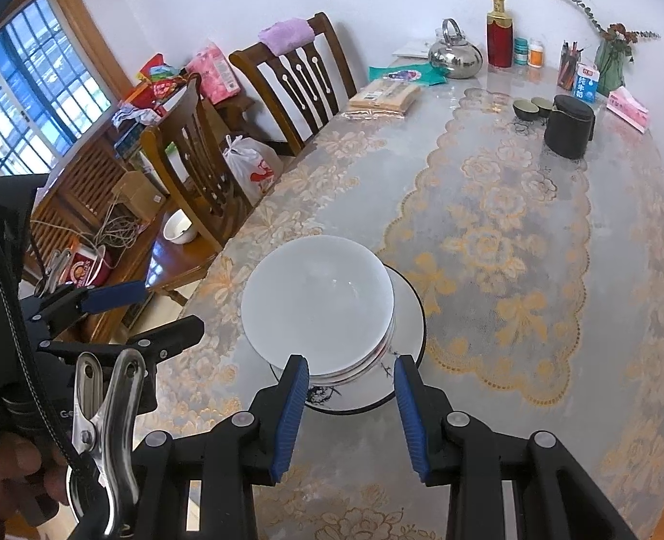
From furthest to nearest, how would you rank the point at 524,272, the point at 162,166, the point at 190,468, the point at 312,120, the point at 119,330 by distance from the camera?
1. the point at 119,330
2. the point at 312,120
3. the point at 162,166
4. the point at 524,272
5. the point at 190,468

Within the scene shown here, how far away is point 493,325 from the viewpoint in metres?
0.311

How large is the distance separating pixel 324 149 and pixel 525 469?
603 millimetres

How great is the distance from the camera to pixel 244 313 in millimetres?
235

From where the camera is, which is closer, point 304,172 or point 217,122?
point 304,172

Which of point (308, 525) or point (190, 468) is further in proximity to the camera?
point (308, 525)

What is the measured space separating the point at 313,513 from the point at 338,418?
0.124m

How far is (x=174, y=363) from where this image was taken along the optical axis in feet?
1.349

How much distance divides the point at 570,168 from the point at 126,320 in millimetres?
2101

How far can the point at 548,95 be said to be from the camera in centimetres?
52.2

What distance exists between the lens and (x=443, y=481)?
2.42 inches

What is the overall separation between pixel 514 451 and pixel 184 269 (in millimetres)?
1110

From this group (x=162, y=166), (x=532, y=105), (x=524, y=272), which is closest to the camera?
(x=524, y=272)

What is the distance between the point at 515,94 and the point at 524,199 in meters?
0.403

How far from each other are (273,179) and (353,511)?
5.561 ft

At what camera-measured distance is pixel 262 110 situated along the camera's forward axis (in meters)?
1.595

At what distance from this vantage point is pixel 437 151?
48.7cm

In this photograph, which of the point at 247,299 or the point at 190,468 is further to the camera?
the point at 247,299

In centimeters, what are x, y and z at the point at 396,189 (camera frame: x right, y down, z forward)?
(10.3, -13.2, 46.2)

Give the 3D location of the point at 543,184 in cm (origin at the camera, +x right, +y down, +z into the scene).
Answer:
(35.0, -15.1, 39.1)

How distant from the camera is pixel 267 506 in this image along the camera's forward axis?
0.268m

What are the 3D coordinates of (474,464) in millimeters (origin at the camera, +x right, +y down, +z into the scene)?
(35, 48, 55)

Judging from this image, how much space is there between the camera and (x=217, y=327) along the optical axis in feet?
1.384
